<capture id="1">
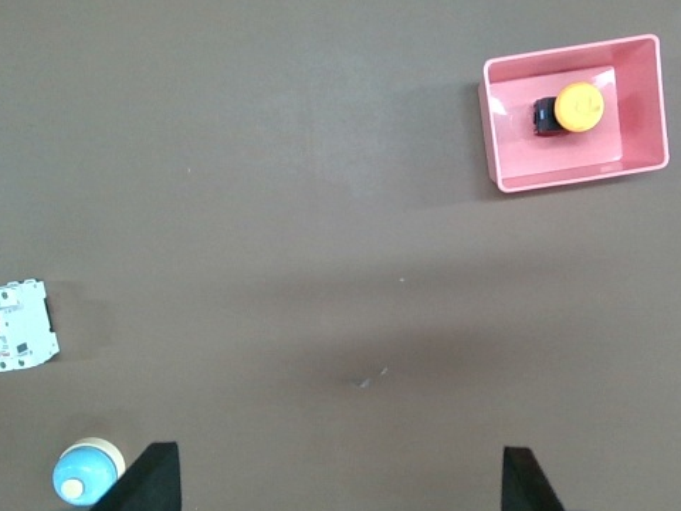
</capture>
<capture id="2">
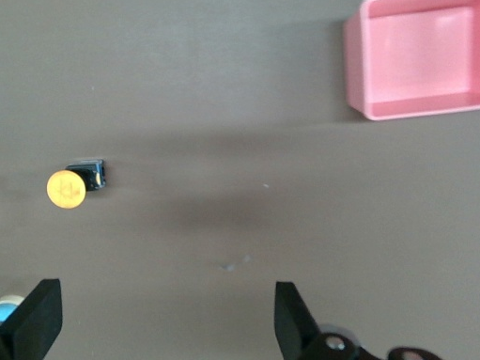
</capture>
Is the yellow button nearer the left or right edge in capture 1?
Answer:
Right.
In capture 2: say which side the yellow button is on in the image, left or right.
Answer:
Left.
